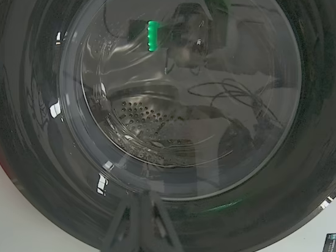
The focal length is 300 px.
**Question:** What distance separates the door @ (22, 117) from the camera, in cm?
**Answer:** 33.9 cm.

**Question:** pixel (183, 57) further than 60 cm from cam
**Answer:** No.

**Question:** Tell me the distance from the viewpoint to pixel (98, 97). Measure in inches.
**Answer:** 14.8 in.

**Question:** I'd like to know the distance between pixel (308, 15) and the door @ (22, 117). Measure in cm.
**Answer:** 32.5 cm.

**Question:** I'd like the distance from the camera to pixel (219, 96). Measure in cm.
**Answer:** 36.8 cm.

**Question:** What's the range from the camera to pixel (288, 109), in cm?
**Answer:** 35.7 cm.

